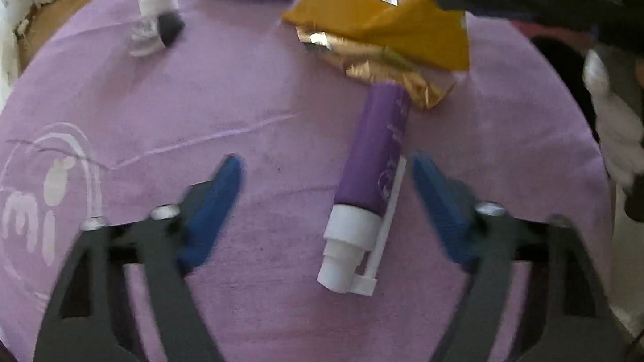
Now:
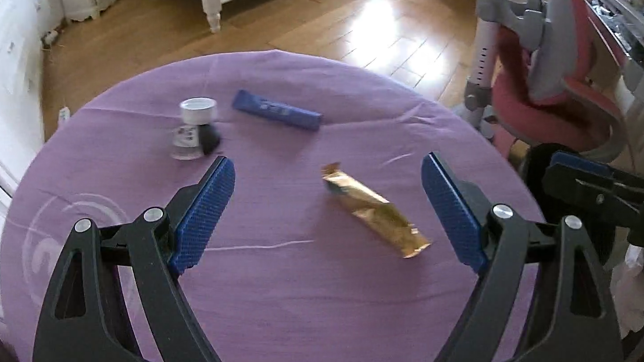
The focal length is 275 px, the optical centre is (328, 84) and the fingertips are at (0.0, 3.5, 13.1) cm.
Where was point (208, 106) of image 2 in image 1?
out of view
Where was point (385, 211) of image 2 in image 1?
[384, 61]
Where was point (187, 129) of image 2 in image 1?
[145, 22]
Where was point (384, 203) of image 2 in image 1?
[381, 50]
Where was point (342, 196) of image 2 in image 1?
[328, 56]
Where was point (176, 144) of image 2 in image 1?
[134, 38]
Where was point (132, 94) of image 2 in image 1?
[94, 12]
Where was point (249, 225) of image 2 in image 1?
[220, 108]
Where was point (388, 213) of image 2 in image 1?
[389, 61]
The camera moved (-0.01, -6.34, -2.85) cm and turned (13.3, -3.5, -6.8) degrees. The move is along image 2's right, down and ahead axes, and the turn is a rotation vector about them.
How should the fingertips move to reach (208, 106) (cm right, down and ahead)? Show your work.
In image 1: out of view, so can't triangulate
Estimated depth ≈ 24.3 cm
Right of the camera ≈ -11.3 cm
Down from the camera ≈ 2.1 cm
Offset = (right, down, depth) − fingertips = (-11.3, 2.1, 24.3) − (0.0, 3.5, 13.1) = (-11.3, -1.4, 11.2) cm
Between the fingers? no
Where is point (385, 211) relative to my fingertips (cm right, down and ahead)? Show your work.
In image 1: (384, 61)
Lens distortion: too large to triangulate
Estimated depth ≈ 18.7 cm
Right of the camera ≈ 4.3 cm
Down from the camera ≈ 9.5 cm
Offset = (right, down, depth) − fingertips = (4.3, 9.5, 18.7) − (0.0, 3.5, 13.1) = (4.3, 6.0, 5.6) cm
Between the fingers? no
